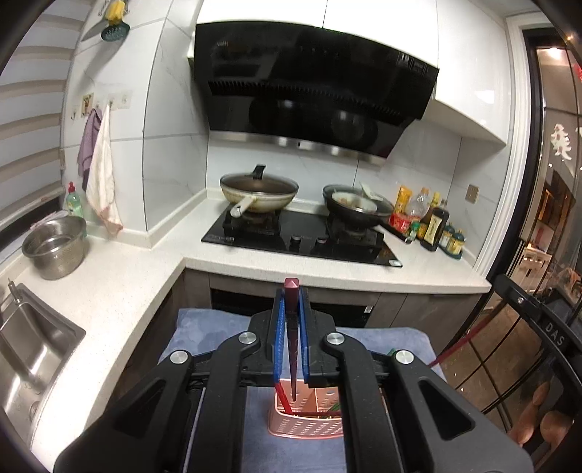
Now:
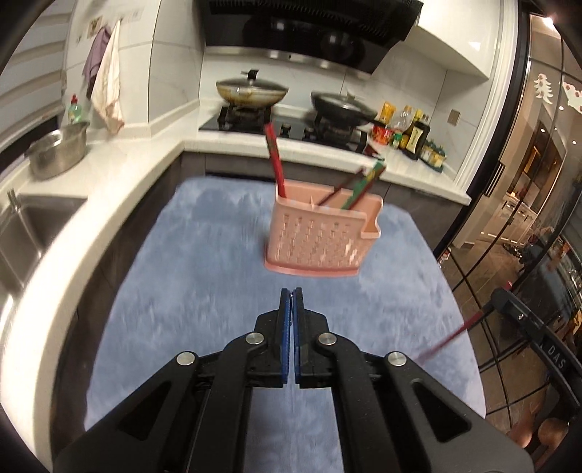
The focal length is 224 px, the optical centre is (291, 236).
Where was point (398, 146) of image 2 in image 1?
[416, 237]
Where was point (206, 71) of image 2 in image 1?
[212, 158]
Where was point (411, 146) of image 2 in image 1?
[430, 237]
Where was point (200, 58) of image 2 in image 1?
[205, 143]
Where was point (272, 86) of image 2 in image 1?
[281, 185]
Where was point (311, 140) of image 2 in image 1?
[323, 253]
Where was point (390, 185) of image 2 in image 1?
[407, 295]
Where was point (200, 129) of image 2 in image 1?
[203, 241]
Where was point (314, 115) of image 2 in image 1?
[327, 213]
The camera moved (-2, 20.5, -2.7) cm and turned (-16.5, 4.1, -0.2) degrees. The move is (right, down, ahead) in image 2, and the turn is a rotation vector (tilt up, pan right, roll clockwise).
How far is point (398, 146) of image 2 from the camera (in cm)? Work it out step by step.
In image 1: (416, 237)
Lens distortion: too large to triangulate
Depth ≈ 112.4 cm
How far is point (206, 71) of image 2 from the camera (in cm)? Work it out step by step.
In image 1: (212, 158)
Lens distortion: too large to triangulate
Depth ≈ 92.0 cm
